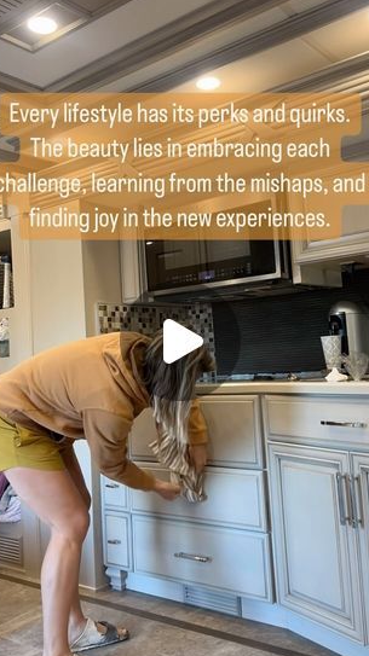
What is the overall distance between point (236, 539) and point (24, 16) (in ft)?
6.44

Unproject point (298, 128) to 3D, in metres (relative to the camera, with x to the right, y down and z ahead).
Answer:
(0.43, -0.75, 2.30)

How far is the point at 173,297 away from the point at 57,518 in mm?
1284

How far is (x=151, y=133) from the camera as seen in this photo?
2580 millimetres

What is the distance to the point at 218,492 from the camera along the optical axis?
2.41 m

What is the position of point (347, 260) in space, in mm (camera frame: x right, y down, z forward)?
(670, -277, 2478)

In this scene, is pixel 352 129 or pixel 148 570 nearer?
pixel 352 129

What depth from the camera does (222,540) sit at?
239cm

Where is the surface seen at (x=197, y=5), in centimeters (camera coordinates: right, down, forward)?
(4, -96, 181)

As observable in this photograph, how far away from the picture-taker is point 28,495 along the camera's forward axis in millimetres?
2004

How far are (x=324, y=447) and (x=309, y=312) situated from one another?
3.05 ft

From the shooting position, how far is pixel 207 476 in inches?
96.2

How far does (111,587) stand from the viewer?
9.19 feet

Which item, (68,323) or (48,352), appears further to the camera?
(68,323)

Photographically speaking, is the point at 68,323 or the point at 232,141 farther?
the point at 68,323

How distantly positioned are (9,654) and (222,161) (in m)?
2.10

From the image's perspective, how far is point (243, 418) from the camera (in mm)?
2340

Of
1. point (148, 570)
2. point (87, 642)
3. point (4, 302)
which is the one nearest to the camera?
point (87, 642)

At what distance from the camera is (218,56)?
204cm

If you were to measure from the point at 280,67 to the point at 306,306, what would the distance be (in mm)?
1094

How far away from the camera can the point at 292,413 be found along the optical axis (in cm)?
216

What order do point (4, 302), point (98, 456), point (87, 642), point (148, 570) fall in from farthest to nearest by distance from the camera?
point (4, 302), point (148, 570), point (87, 642), point (98, 456)

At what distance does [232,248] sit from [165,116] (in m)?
0.62
